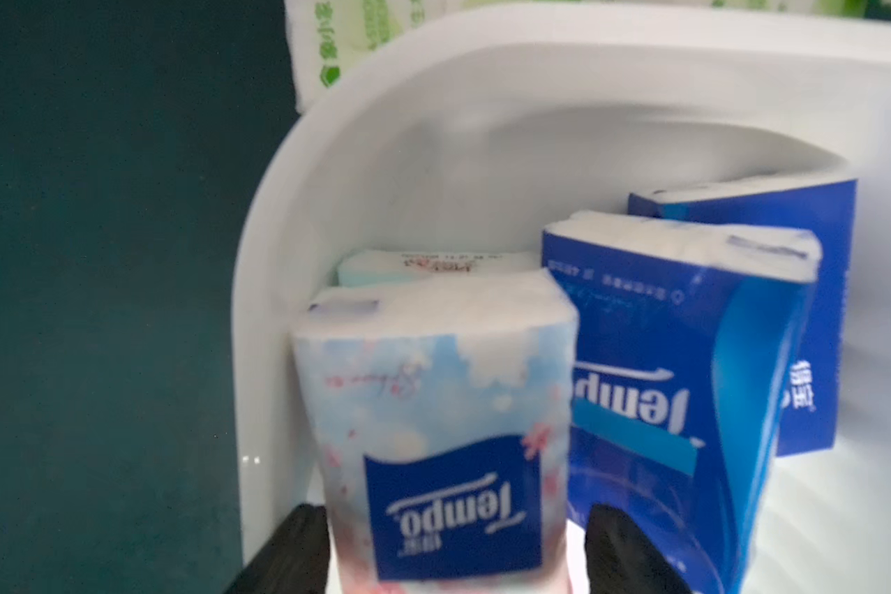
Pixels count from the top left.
**How far forward until the jaws are level with the pale pack at x=433, y=262 (cm)? Tell me briefly.**
3.7 cm or so.

**Tell me whether the floral pink-and-blue Tempo pack at x=433, y=430 is above or below the gripper axis in the wrist view, and how far. (Unit: cm) Tell me briefly.**
Just 2.6 cm up.

**pointing at the pale pack at x=433, y=262: required horizontal and vertical move
(Unit: cm) Tell me briefly.**
I'd say 0.6 cm left and 4.0 cm up.

**how much left or right till im lined up with the floral pink-and-blue Tempo pack at x=433, y=430
(Unit: cm) Tell me briefly.**
Should be 0.5 cm left.

